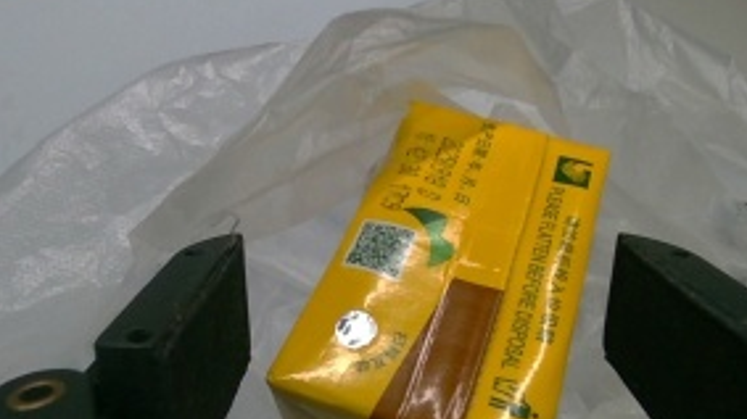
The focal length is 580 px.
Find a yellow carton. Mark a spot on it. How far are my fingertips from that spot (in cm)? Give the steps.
Where the fingertips would meet: pixel (416, 277), depth ≈ 11.4 cm
Yellow carton: pixel (452, 320), depth ≈ 8.6 cm
Ahead = object depth - fingertip depth = 8.6 - 11.4 = -2.8 cm
Right of the fingertips ≈ 0.3 cm
Down from the fingertips ≈ 0.5 cm
Straight-line distance = √(ahead² + right² + down²) = √((-2.8)² + 0.3² + 0.5²) = 2.9 cm
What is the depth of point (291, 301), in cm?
20.6
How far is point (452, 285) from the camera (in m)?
0.089
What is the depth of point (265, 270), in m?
0.215
